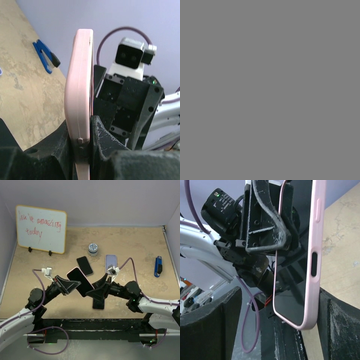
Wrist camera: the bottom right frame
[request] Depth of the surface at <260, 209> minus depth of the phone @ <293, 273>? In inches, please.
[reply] roughly 2.8 in
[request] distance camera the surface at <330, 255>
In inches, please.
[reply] roughly 17.3 in
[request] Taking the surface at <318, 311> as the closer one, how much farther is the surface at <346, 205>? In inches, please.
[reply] roughly 16.4 in
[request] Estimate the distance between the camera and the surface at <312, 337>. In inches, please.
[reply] roughly 12.7 in
